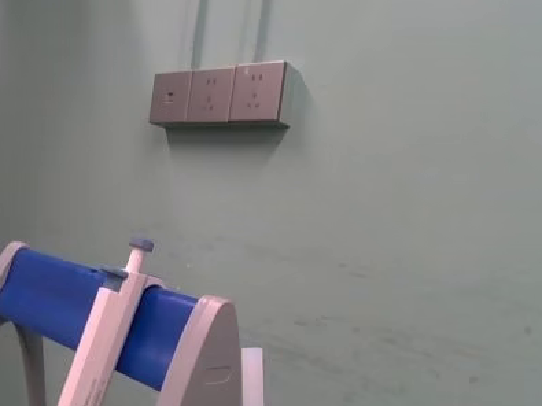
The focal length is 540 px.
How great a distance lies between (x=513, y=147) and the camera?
2.124 ft

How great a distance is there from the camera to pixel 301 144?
79.6 centimetres

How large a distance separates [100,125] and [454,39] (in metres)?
0.654

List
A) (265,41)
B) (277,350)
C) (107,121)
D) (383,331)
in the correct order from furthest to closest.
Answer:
(107,121) → (265,41) → (277,350) → (383,331)

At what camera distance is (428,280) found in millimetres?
672

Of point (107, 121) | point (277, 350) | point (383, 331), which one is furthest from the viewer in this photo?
point (107, 121)

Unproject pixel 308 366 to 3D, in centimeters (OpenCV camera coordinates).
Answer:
(5.1, 22.7, 73.8)

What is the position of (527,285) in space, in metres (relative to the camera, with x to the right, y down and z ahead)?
(0.282, 0.093, 0.616)

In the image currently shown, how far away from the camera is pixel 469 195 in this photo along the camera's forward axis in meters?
0.664

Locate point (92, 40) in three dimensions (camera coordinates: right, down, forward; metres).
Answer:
(-0.362, -0.329, 1.093)

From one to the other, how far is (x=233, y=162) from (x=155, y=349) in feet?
1.682

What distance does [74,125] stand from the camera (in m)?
1.090

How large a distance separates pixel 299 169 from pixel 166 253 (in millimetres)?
280

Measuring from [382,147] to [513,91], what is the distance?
16.2 cm

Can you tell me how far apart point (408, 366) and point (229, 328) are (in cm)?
38.0

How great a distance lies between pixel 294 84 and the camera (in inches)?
32.07

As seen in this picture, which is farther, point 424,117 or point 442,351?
point 424,117

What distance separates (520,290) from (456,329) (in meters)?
0.084

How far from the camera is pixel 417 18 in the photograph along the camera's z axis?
0.732 meters

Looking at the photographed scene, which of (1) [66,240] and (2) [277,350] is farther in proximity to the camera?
(1) [66,240]

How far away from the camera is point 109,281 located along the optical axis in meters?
0.379

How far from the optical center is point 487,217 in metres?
0.650

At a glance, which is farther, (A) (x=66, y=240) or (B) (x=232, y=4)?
(A) (x=66, y=240)
